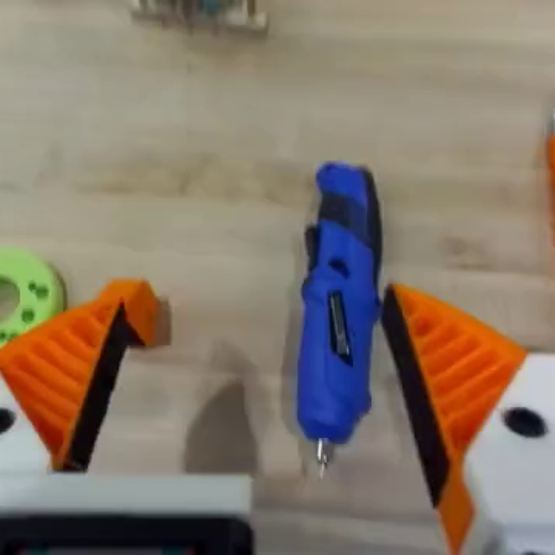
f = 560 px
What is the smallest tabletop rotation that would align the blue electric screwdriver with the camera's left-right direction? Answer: 85°
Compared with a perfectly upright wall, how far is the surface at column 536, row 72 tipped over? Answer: 90°
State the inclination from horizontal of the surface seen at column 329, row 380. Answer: 7°
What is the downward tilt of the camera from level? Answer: 68°
